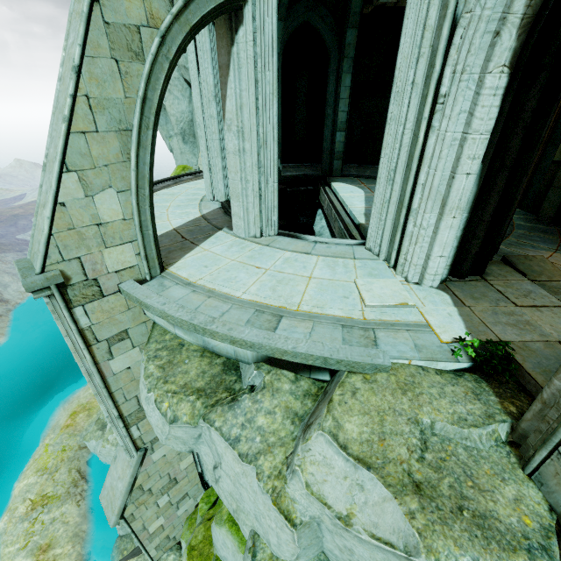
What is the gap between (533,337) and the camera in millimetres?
3820

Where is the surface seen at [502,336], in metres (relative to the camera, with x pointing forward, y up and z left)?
(3.83, -0.76, -3.04)

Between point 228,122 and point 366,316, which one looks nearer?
point 366,316

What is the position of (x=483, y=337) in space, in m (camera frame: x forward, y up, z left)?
(3.80, -0.78, -2.75)

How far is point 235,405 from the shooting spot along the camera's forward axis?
3746 millimetres

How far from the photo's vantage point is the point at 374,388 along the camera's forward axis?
3.24 meters

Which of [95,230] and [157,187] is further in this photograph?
[157,187]

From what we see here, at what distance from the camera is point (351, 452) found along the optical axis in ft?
8.96

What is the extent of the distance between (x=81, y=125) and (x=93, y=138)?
0.18 metres

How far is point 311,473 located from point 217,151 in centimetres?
871

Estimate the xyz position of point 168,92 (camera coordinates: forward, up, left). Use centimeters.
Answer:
(1398, 937, 557)

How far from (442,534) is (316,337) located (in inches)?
87.0

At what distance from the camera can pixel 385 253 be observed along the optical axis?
5.76 m

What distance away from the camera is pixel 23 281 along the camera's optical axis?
3855 millimetres

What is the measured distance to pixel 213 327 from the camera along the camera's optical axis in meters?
3.88

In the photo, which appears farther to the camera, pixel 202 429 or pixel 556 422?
pixel 202 429

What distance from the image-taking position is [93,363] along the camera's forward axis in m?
4.99

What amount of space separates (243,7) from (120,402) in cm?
767

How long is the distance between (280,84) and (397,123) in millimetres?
8401

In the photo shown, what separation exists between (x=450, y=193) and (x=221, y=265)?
13.5ft

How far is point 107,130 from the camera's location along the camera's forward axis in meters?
3.97

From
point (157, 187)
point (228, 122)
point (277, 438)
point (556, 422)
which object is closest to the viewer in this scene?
point (556, 422)

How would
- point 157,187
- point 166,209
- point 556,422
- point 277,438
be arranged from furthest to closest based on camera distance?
1. point 157,187
2. point 166,209
3. point 277,438
4. point 556,422
